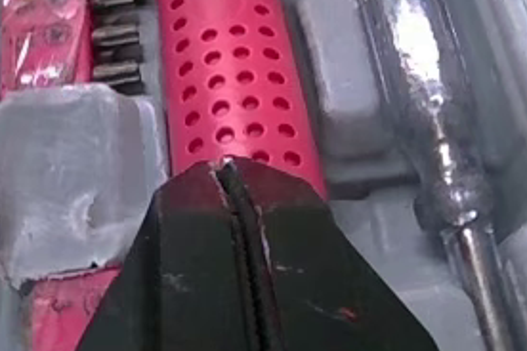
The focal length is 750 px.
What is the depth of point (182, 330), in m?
0.062
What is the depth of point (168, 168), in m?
0.119
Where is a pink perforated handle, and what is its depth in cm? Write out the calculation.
Pixel: (222, 27)
Edge pixels: (162, 34), (283, 11)
Size in pixels = √((283 − 162)² + (34 − 11)²) = 123 px
Physical size ≈ 2.0 cm
Distance from the camera = focal length × physical size ÷ size in pixels = 750 × 2.0 ÷ 123 = 12.2 cm
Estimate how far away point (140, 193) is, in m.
0.114
